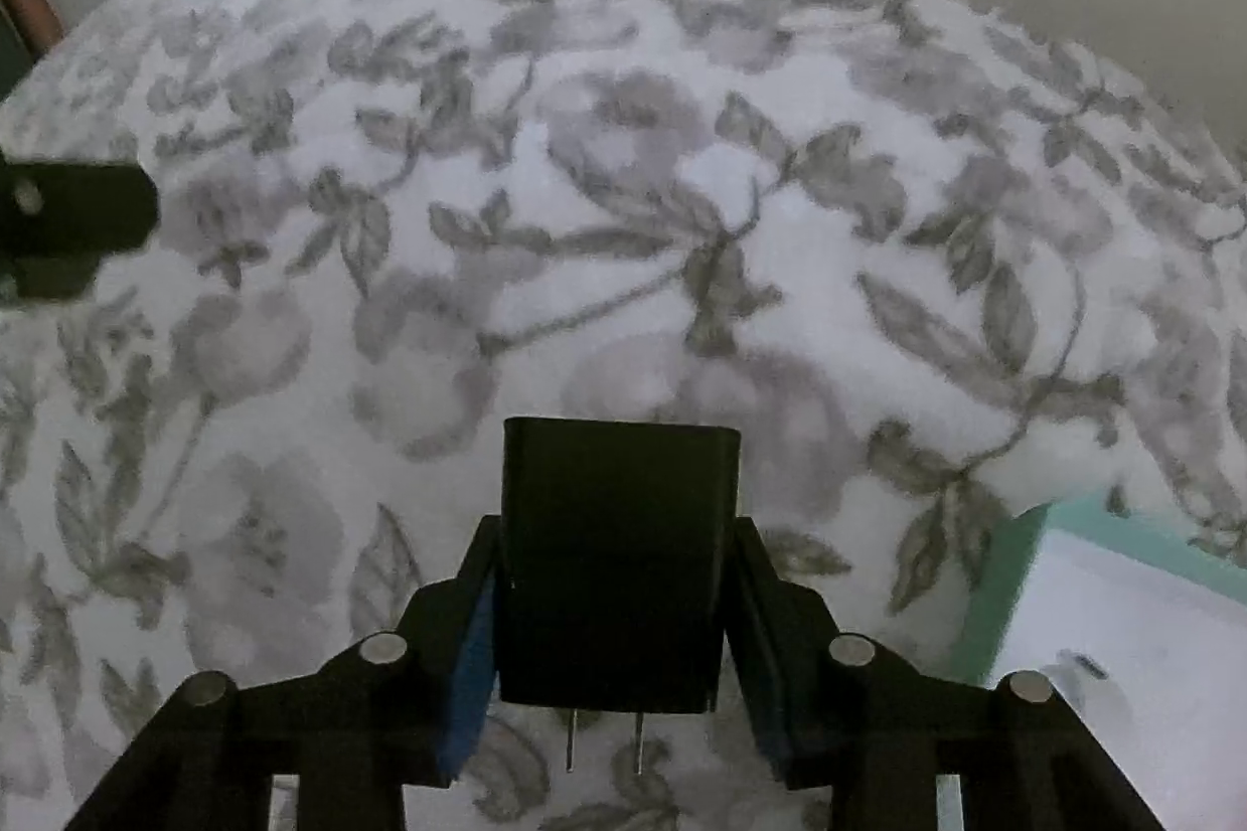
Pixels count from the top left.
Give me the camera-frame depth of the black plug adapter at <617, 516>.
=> 9.9 centimetres
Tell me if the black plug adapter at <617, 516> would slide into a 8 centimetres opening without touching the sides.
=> yes
